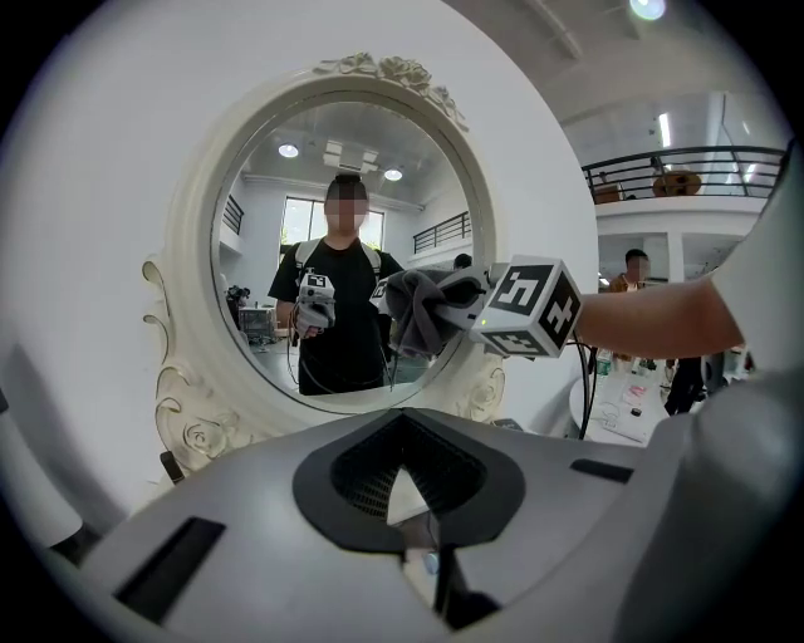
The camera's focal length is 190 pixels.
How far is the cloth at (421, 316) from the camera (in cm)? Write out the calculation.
True span ≈ 12.9 cm
Edges: (417, 270), (426, 355)
Span in the image = √((426 - 417)² + (355 - 270)²) = 85 px
Distance = focal length × true span / span in the image = 190 × 12.9 / 85 = 28.8 cm
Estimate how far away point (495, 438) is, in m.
0.07
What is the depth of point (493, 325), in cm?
16.1
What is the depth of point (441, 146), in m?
0.32
